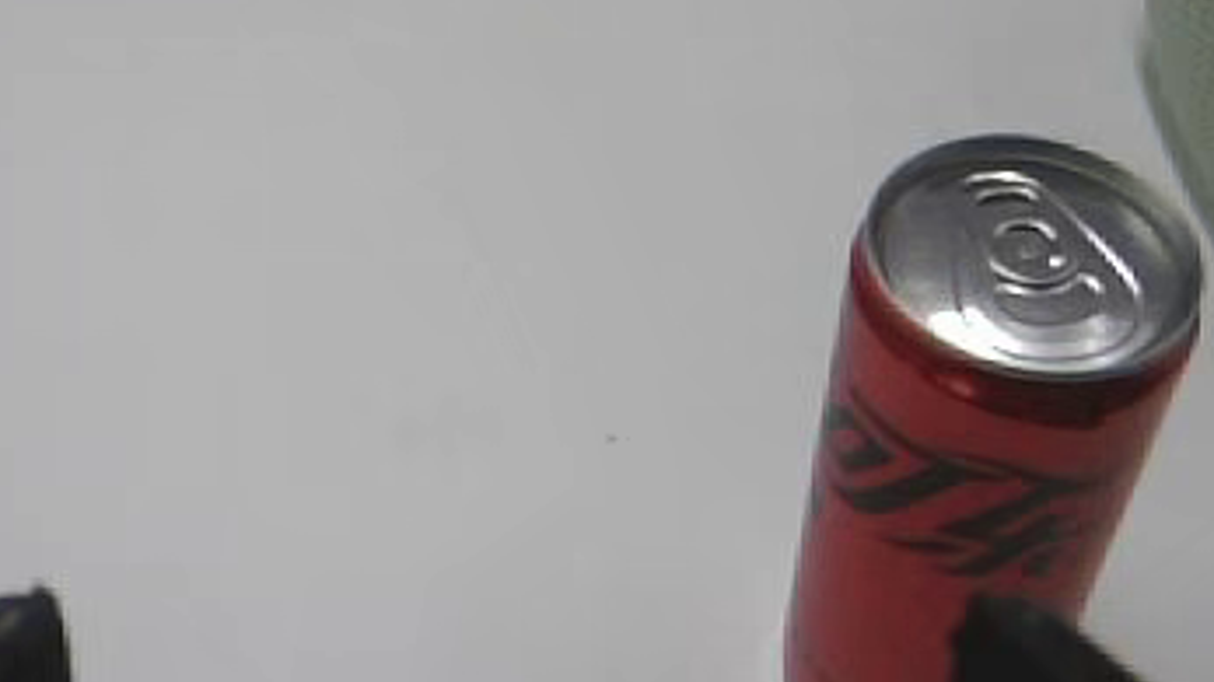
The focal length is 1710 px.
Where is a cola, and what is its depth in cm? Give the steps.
Position in the image: (977, 466)
Opposite edges: (825, 399), (1117, 525)
Apparent span = √((1117 - 825)² + (525 - 399)²) = 318 px
Actual span ≈ 5.2 cm
Distance from the camera = focal length · actual span / apparent span = 1710 · 5.2 / 318 = 28.0 cm
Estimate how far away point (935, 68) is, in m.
0.532
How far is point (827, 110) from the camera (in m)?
0.518
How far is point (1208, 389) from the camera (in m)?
0.445
